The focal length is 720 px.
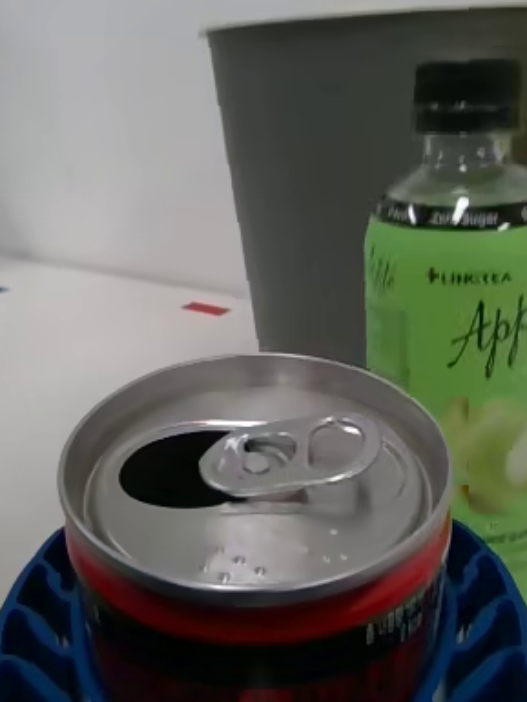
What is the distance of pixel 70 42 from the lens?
2.242ft

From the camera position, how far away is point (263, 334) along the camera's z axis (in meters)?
0.431

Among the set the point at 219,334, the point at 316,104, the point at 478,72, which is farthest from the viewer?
the point at 219,334

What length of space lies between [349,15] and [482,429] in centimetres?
19.1

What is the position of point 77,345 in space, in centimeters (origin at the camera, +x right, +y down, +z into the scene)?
(-15.1, -0.5, 58.3)

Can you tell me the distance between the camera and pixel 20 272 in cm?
79.5

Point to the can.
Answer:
(256, 500)

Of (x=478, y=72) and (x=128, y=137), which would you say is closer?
(x=478, y=72)

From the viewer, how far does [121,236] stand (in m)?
0.741

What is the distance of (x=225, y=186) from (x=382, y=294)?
44.5 cm

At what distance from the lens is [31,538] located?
352 millimetres

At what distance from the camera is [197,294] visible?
2.244ft

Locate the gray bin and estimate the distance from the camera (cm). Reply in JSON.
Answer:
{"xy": [312, 172], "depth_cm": 34.4}

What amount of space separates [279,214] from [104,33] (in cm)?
40.0

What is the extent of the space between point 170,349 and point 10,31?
426mm

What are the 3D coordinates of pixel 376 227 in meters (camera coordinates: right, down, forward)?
(0.035, -0.038, 0.216)

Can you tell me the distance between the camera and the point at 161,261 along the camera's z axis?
72.0cm

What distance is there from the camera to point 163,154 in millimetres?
665

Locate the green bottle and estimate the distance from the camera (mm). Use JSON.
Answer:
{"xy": [467, 371], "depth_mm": 209}

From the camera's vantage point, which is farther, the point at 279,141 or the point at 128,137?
the point at 128,137
